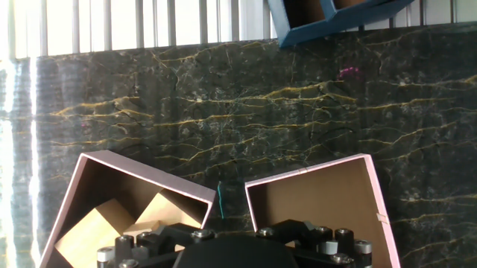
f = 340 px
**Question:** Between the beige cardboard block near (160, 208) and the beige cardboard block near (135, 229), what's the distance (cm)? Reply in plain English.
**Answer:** The beige cardboard block near (135, 229) lies at a distance from the beige cardboard block near (160, 208) of about 3.4 cm.

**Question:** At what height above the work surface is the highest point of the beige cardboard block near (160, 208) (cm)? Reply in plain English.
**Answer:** Measured up from the work surface, the highest point of the beige cardboard block near (160, 208) is at 6.1 cm.

